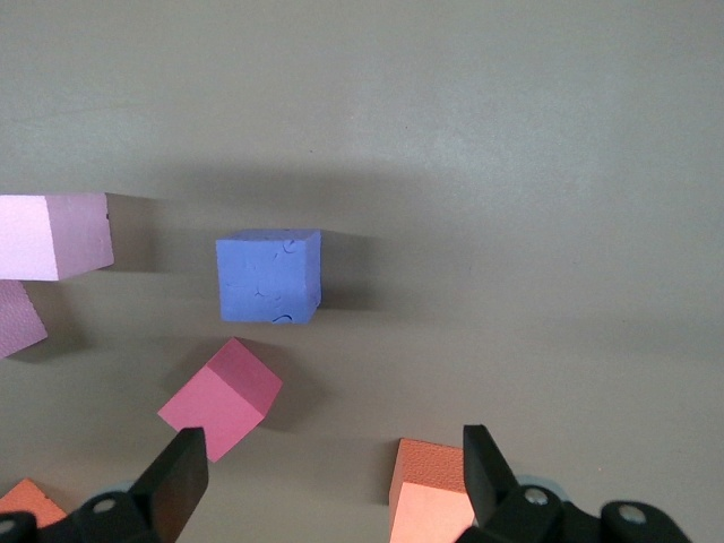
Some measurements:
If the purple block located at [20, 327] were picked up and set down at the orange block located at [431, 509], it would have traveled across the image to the right.
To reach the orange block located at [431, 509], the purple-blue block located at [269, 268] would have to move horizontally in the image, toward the right.
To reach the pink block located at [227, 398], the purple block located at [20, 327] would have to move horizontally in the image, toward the right.
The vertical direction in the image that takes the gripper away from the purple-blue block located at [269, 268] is down.
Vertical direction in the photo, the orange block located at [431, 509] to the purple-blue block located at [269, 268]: up.
